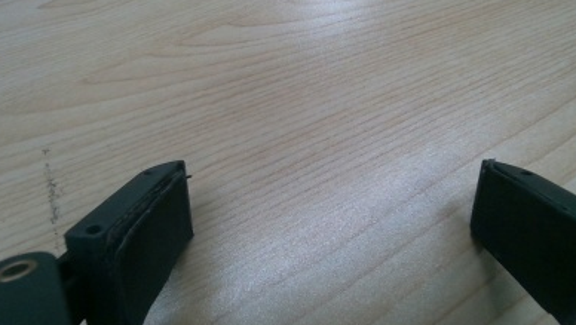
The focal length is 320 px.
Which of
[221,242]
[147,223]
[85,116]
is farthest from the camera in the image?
[85,116]

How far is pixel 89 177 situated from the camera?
11.2cm

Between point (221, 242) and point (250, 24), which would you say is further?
point (250, 24)

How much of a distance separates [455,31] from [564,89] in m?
0.047

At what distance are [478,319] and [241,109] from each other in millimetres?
100

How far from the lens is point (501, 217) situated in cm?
7.7

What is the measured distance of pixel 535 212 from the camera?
0.221ft

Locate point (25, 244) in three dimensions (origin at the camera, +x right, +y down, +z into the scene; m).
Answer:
(-0.082, 0.025, 0.102)

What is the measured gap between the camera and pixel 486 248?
9.5cm

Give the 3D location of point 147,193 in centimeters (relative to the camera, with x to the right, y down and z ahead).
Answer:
(-3.0, 0.7, 7.0)

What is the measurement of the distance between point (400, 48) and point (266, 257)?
0.100 m

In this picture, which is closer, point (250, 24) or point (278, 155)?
point (278, 155)

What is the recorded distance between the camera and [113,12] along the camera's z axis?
14.9 centimetres

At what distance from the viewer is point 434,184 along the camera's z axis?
10.5cm

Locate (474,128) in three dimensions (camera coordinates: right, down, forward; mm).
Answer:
(67, -12, 114)

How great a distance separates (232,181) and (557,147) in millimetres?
113

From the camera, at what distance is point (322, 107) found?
0.121m

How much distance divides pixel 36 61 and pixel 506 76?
193mm

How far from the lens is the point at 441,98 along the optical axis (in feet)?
0.394

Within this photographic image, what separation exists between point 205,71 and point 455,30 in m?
0.108

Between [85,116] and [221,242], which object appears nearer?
[221,242]

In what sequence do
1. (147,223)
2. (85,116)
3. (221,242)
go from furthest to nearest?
(85,116) > (221,242) > (147,223)

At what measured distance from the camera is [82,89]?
129mm
